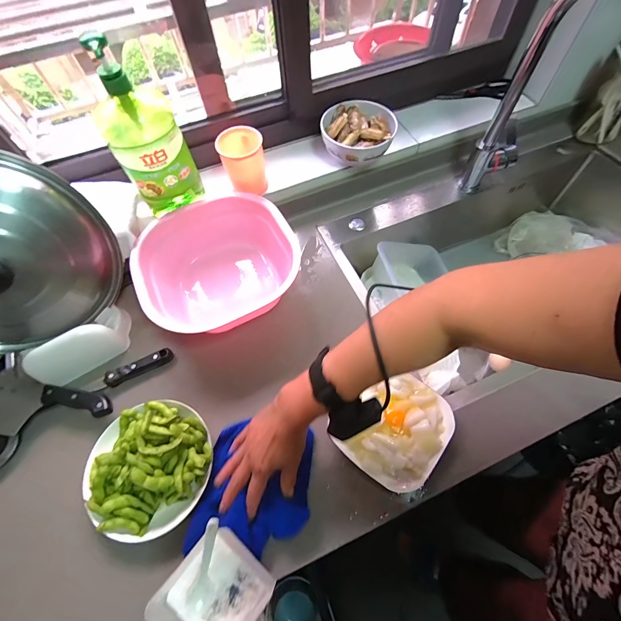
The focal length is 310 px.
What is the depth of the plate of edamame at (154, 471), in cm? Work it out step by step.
Edge pixels: (149, 401), (148, 540)
Physical span ≈ 19.2 cm
Apparent span = √((149 − 148)² + (540 − 401)²) = 139 px
Distance = focal length × physical span ÷ apparent span = 310 × 19.2 ÷ 139 = 42.8 cm
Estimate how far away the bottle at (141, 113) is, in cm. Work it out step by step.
Edge pixels: (91, 31), (179, 208)
Physical span ≈ 31.8 cm
Apparent span = √((179 − 91)² + (208 − 31)²) = 198 px
Distance = focal length × physical span ÷ apparent span = 310 × 31.8 ÷ 198 = 49.8 cm
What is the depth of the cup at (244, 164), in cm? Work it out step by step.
Edge pixels: (241, 125), (241, 192)
Physical span ≈ 13.1 cm
Apparent span = 192 − 125 = 67 px
Distance = focal length × physical span ÷ apparent span = 310 × 13.1 ÷ 67 = 60.6 cm
